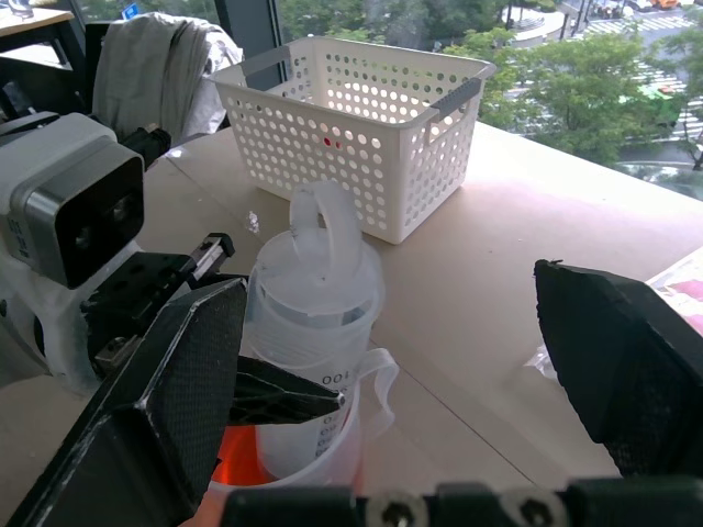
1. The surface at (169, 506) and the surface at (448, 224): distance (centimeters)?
Around 43 centimeters, point to point.
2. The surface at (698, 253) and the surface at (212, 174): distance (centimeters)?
Around 55 centimeters, point to point.
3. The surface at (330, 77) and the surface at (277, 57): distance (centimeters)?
Around 7 centimeters, point to point.
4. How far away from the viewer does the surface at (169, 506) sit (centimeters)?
About 7 centimeters from the camera.
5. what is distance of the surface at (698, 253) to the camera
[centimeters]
Somewhere near 37 centimeters.
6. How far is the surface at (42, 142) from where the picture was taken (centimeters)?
Maybe 14 centimeters.
